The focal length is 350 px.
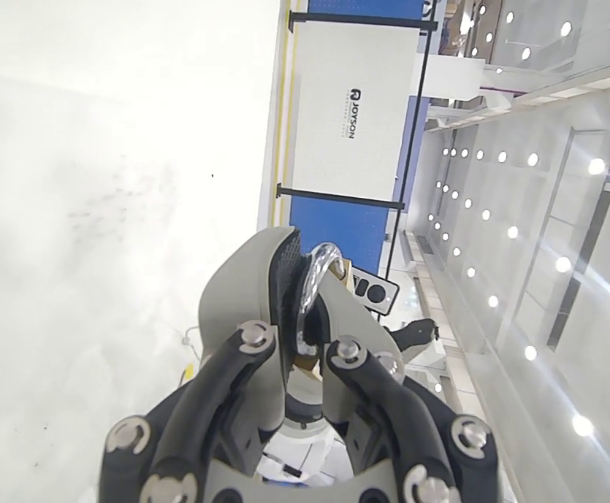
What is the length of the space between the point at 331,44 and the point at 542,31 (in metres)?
4.646

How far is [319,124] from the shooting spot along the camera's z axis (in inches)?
117.74

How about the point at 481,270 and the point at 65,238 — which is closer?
the point at 65,238

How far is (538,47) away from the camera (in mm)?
5334

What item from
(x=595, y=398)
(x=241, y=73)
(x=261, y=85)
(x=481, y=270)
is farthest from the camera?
(x=481, y=270)

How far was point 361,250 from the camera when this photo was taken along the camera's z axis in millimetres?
3241

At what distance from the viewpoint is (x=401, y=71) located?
2.738m

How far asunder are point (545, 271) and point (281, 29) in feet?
16.270

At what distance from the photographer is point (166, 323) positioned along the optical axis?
0.425m

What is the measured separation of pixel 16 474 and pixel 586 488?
576.3 centimetres

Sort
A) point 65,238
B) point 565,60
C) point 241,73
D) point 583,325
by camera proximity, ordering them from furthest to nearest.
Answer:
1. point 565,60
2. point 583,325
3. point 241,73
4. point 65,238

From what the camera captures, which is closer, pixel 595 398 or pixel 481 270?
pixel 595 398

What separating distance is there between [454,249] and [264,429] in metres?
7.869

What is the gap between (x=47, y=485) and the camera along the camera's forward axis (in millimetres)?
272

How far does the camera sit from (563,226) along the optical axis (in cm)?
495.6

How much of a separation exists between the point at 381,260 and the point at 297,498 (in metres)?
3.488

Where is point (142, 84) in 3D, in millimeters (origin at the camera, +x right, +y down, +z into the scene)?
(-141, -146, 306)

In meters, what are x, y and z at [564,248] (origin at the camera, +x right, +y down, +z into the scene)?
(3.746, -0.045, 4.891)

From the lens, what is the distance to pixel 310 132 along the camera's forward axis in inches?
119.11

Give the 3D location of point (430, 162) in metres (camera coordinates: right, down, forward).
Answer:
(2.613, -1.850, 7.264)

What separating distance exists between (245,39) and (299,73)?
2.672 m

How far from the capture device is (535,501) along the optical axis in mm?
4472

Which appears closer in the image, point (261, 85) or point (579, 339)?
point (261, 85)
